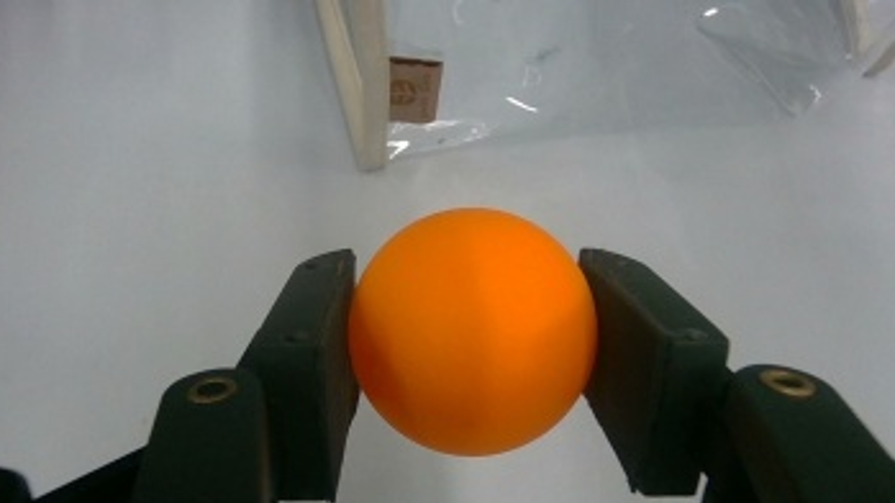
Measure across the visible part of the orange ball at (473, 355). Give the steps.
Actual size ≈ 4.2 cm
Edges: (473, 209), (473, 455)
Apparent size = 455 − 209 = 246 px
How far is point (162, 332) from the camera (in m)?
0.215
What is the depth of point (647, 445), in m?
0.081
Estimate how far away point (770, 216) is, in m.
0.226
